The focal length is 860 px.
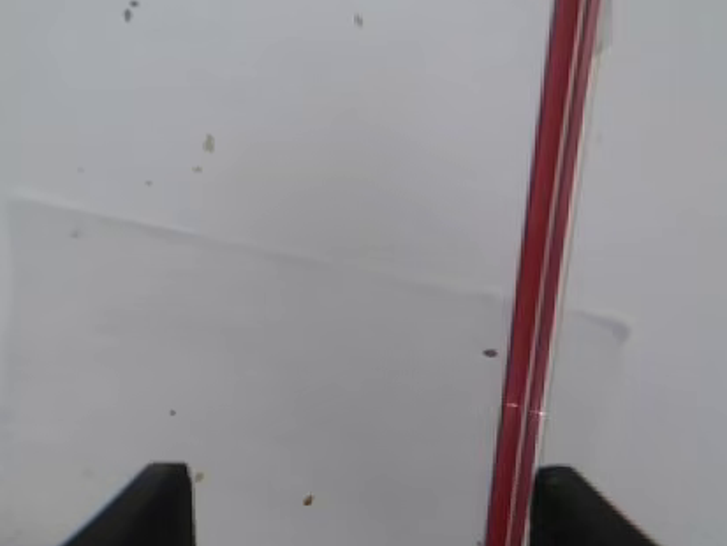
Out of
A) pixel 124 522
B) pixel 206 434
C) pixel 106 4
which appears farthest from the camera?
pixel 206 434

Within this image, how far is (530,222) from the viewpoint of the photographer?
8.37 inches

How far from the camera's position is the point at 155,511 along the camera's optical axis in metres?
0.100

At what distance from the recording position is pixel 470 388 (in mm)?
221

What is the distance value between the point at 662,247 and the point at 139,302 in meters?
0.131

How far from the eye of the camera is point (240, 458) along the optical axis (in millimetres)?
224

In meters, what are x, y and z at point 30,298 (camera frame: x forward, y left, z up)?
(0.214, 0.083, -0.006)

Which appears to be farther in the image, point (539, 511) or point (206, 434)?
point (206, 434)

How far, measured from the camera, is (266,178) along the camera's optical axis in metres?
0.210

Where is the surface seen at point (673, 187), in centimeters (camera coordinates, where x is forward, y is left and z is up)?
(21.2, -7.6, 2.1)

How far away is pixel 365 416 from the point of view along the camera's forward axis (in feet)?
0.728

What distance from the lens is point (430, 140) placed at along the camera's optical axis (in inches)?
8.20

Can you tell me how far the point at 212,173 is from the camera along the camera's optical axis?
0.209m

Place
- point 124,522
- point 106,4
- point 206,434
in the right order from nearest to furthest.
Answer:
point 124,522
point 106,4
point 206,434

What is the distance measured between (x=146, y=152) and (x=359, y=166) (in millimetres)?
51

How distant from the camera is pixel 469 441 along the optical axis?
22.4 cm

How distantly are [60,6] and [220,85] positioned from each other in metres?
0.040

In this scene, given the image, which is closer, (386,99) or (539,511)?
(539,511)

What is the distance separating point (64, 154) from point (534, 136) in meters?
0.113

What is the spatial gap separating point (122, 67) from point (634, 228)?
0.425 ft

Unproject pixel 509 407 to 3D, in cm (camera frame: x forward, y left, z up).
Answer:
(22.2, -3.8, -3.5)

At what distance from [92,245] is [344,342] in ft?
0.219
